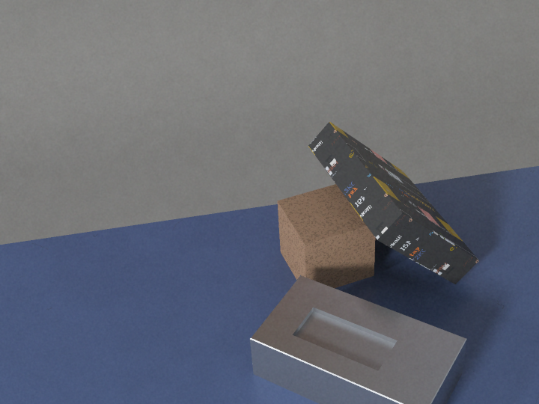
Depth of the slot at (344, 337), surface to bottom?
0.003 meters

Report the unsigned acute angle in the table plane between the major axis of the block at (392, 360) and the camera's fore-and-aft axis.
56 degrees

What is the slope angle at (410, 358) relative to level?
0 degrees

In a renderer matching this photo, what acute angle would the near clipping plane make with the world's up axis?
39 degrees

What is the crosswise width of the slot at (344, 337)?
0.025 meters

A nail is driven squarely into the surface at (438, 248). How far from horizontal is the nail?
0 degrees

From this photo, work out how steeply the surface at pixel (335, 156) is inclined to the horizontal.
44 degrees

